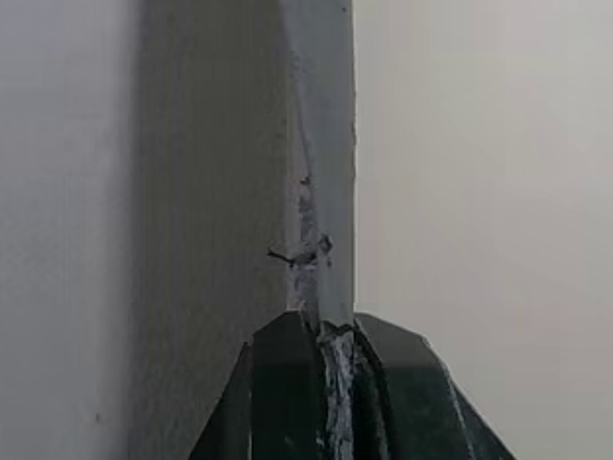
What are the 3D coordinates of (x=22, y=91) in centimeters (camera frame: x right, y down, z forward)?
(-4.7, -2.3, 12.6)

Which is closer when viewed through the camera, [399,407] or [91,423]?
[399,407]

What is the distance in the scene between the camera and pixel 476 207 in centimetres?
12.4

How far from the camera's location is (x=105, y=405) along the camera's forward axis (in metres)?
0.106

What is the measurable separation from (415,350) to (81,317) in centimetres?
5.5

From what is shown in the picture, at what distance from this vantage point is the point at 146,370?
10.9cm

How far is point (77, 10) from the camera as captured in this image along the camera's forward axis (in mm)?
132

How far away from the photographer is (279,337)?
0.083 metres

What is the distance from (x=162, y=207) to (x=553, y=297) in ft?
0.201

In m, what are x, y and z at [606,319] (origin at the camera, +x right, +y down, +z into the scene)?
(0.045, 0.014, 0.120)

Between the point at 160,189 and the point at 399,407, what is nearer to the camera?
the point at 399,407

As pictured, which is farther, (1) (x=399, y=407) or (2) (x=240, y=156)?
(2) (x=240, y=156)

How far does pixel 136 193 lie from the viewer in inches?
4.70

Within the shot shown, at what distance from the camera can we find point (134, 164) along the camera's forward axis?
0.121 metres

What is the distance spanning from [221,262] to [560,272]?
52 millimetres

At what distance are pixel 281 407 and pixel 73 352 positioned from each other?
0.050 metres

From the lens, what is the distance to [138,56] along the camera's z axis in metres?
0.129

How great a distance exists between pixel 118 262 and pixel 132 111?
0.086 ft

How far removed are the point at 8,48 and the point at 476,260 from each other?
0.084 meters

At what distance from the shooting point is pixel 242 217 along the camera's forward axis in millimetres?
118

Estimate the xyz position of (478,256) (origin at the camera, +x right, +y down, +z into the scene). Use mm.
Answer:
(26, 4, 121)
